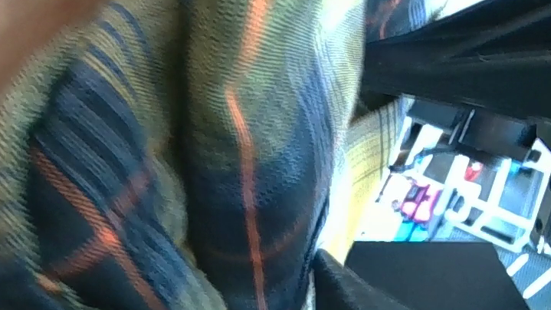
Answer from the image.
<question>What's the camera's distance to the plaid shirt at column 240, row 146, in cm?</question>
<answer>The plaid shirt at column 240, row 146 sits 8.9 cm from the camera.</answer>
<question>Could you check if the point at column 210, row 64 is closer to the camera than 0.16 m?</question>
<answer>yep</answer>
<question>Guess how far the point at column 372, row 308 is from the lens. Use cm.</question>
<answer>In this image, the depth of the point at column 372, row 308 is roughly 9.5 cm.</answer>
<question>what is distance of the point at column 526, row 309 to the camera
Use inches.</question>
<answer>The z-distance from the camera to the point at column 526, row 309 is 7.5 in.</answer>
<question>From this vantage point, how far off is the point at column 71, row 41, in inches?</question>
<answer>The point at column 71, row 41 has a depth from the camera of 2.9 in.</answer>
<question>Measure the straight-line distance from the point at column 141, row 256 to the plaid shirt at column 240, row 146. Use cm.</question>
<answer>The Euclidean distance from the point at column 141, row 256 to the plaid shirt at column 240, row 146 measures 2.6 cm.</answer>
